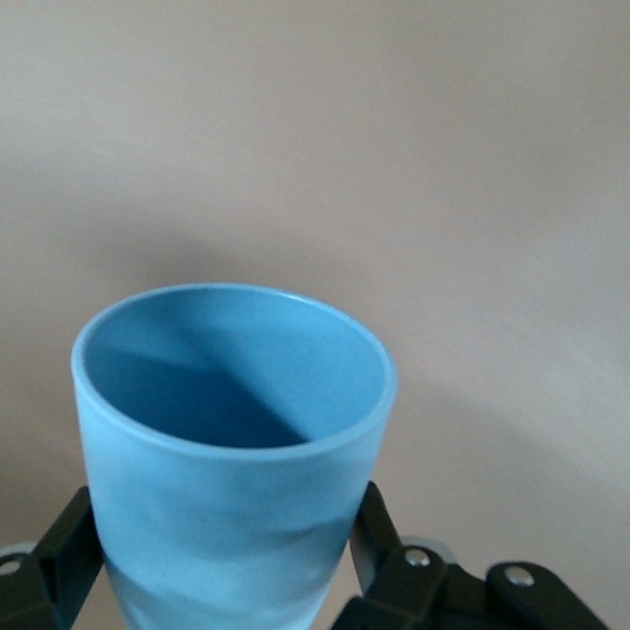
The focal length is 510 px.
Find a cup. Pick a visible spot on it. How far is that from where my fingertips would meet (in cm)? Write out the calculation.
Where the fingertips would meet: pixel (228, 502), depth: about 16.4 cm
Cup: pixel (234, 400), depth: about 17.3 cm
Forward = object depth - fingertip depth = 17.3 - 16.4 = 0.9 cm
Right of the fingertips: about 0.1 cm
Down from the fingertips: about -3.1 cm
Distance = sqrt(forward^2 + right^2 + down^2) = sqrt(0.9^2 + 0.1^2 + (-3.1)^2) = 3.2 cm
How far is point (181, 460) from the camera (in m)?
0.10
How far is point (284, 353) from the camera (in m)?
0.16
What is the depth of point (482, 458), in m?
0.27
